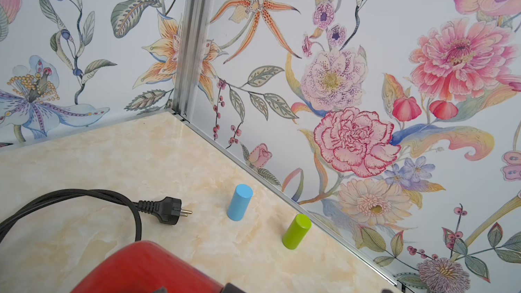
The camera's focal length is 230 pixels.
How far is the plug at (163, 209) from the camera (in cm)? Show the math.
True size ≈ 7.8 cm
Edges: (136, 205), (190, 214)
Apparent size = sqrt((190 - 136)^2 + (214 - 205)^2) = 55 px
Depth = focal length * true size / apparent size = 230 * 7.8 / 55 = 32.6 cm
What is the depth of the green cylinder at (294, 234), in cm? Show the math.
True size ≈ 6.4 cm
Edges: (285, 247), (307, 216)
Apparent size = sqrt((307 - 285)^2 + (247 - 216)^2) = 38 px
Depth = focal length * true size / apparent size = 230 * 6.4 / 38 = 38.7 cm
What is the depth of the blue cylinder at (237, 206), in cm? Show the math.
True size ≈ 6.2 cm
Edges: (233, 220), (246, 185)
Apparent size = sqrt((246 - 233)^2 + (220 - 185)^2) = 37 px
Depth = focal length * true size / apparent size = 230 * 6.2 / 37 = 38.5 cm
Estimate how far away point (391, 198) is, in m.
0.467
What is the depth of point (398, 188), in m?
0.453
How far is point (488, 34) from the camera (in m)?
0.324
